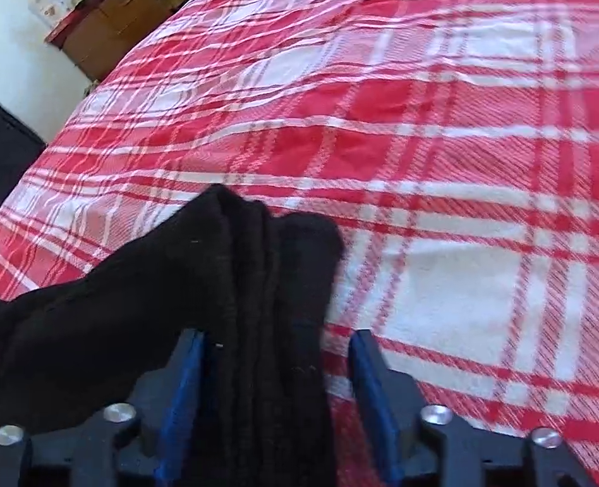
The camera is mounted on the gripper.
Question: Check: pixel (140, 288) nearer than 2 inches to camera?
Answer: no

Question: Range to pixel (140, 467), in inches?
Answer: It's about 2.4 inches away.

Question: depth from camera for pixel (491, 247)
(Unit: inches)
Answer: Its depth is about 4.9 inches.

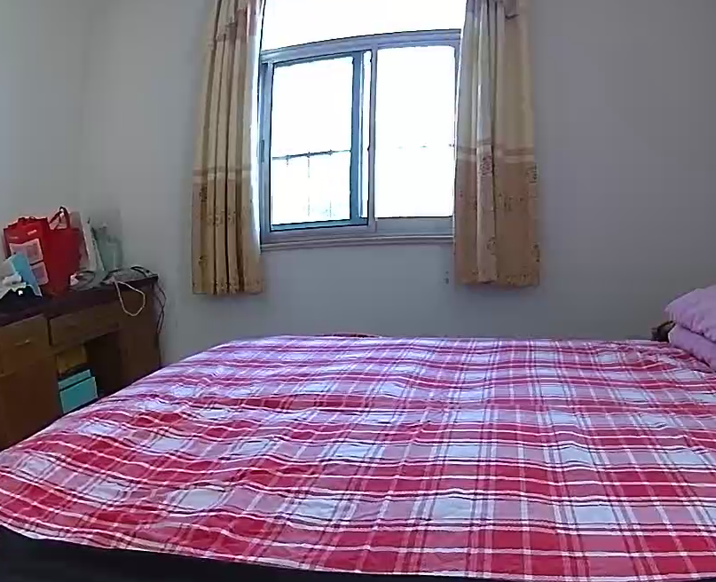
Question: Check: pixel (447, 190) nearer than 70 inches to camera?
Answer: no

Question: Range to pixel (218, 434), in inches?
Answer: It's about 34.9 inches away.

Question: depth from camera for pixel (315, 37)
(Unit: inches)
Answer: Its depth is about 102.9 inches.

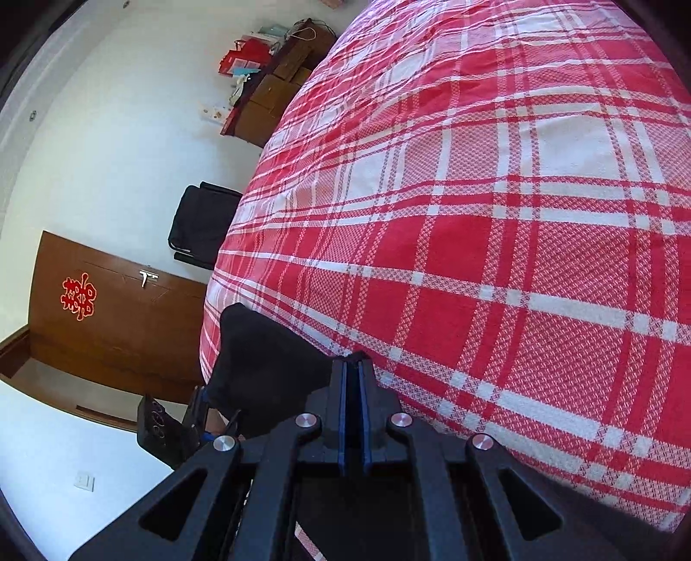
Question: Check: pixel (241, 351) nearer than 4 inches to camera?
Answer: no

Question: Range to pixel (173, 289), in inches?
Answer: It's about 65.0 inches away.

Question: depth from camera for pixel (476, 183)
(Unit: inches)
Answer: Its depth is about 4.7 inches.

